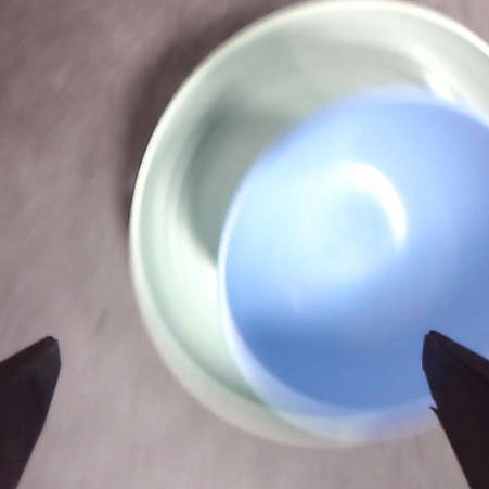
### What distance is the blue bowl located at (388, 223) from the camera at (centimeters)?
24.1 centimeters

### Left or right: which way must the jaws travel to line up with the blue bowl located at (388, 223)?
right

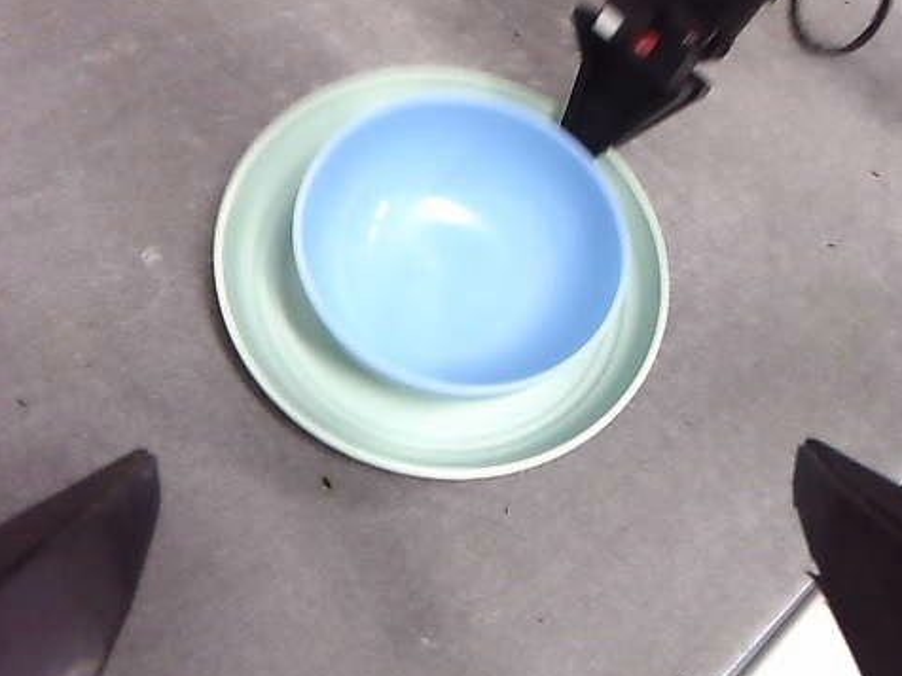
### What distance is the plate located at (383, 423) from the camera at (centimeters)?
36.6 centimeters

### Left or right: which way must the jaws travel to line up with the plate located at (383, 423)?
left

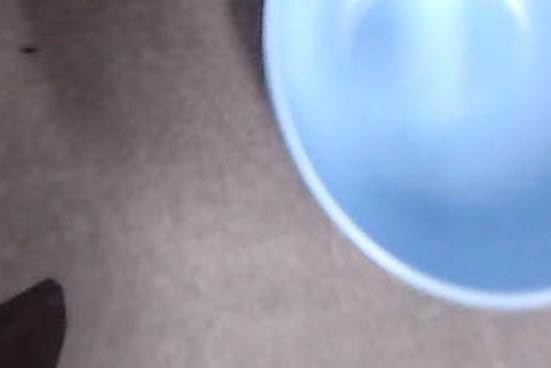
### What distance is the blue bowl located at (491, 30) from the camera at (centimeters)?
25.7 centimeters

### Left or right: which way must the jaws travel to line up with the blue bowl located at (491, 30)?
right

